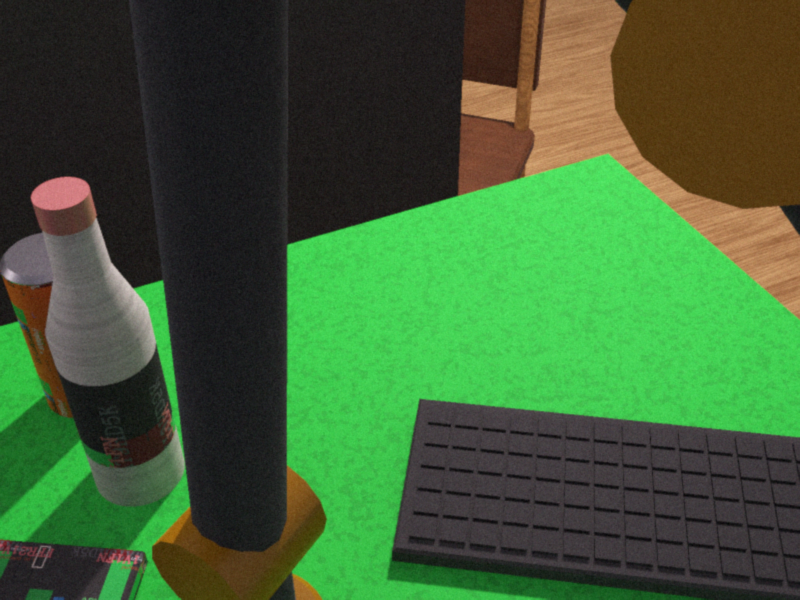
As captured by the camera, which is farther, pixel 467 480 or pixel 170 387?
pixel 170 387

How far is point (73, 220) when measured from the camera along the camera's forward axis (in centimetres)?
51.6

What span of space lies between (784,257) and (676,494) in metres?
1.785

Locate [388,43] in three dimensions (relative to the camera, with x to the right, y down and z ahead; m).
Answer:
(-0.014, -0.304, 1.162)

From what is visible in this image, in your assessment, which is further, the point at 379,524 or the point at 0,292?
the point at 0,292

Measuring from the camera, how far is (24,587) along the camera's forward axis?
591 mm

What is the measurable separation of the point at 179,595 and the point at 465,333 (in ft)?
1.135

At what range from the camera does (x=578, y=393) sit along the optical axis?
72.3 centimetres

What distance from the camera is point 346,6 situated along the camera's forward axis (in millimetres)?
1108

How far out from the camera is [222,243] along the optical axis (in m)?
0.324

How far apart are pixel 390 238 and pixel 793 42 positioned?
672mm

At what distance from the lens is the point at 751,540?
23.84 inches

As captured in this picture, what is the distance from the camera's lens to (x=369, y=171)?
1.266m

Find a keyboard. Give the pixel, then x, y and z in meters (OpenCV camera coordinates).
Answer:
[602,502], at (0.130, 0.130, 0.628)

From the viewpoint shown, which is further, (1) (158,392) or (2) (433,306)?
(2) (433,306)

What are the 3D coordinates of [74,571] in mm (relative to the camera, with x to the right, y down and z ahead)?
(-199, 166, 599)

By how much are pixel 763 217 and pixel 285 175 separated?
7.376ft

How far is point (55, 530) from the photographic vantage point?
63.6cm
